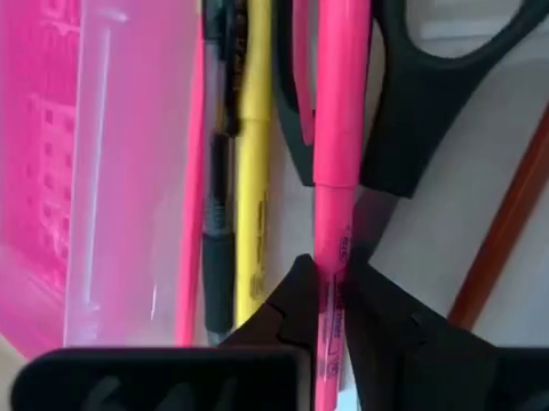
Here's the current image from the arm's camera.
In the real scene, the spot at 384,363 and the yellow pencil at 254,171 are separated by 6.4 centimetres, point to point.
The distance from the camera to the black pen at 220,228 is 11.6 centimetres.
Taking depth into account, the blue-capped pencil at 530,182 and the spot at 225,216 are 8.1 centimetres apart.
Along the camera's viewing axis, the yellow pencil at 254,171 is 11.0 centimetres out.
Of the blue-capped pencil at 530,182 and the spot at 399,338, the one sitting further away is the blue-capped pencil at 530,182.
